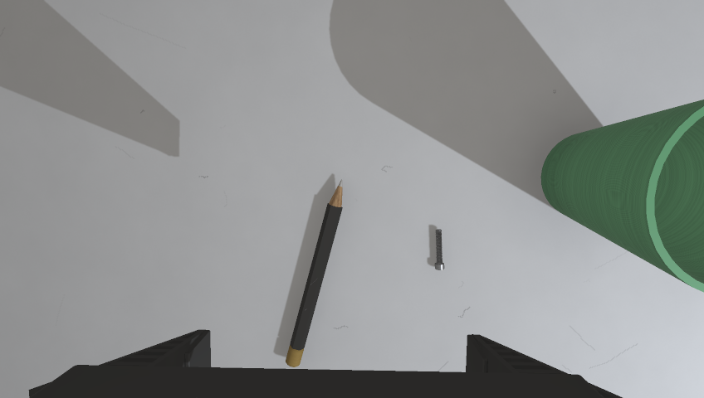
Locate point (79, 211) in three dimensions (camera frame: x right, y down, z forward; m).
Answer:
(-0.182, 0.009, 0.254)

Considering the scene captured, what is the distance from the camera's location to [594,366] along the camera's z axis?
26.3 cm

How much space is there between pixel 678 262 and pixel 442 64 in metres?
0.159

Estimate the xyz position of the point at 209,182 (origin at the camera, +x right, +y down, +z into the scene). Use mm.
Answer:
(-94, -11, 250)

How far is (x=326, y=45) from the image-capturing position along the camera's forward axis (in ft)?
0.780

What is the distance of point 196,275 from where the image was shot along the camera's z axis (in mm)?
259

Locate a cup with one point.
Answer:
(624,186)

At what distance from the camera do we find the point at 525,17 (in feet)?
0.767

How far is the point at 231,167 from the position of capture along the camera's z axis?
9.80 inches

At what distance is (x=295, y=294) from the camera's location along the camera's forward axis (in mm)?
260

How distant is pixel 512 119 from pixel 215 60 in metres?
0.192

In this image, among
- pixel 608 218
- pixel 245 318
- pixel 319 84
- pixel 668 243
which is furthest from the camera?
pixel 245 318

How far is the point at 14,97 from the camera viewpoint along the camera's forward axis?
0.245 metres

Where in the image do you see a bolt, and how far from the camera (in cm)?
(439,252), 24.9 cm

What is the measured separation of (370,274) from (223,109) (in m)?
0.145

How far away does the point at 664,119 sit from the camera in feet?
0.494

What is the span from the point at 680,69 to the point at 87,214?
1.287ft

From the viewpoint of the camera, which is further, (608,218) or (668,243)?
(668,243)

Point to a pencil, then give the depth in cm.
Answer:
[315,278], 24.8 cm

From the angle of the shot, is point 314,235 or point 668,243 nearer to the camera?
point 668,243
